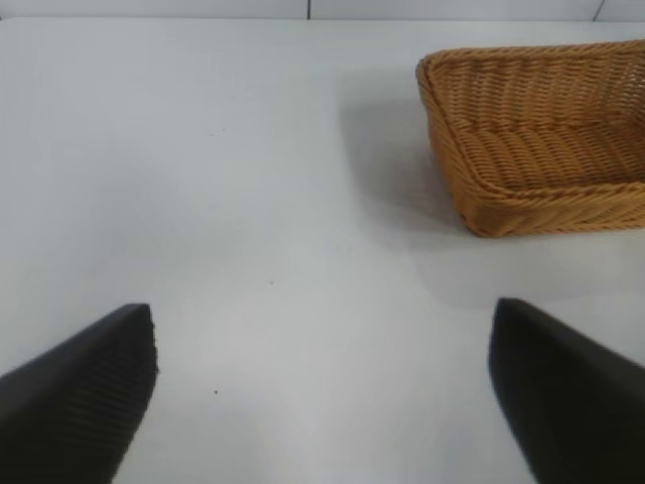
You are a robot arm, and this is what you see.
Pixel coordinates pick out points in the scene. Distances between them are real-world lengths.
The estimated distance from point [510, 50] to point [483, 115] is 69 millimeters.
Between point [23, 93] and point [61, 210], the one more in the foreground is point [61, 210].
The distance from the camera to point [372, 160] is 521 millimeters.
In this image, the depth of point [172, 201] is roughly 473 millimeters.
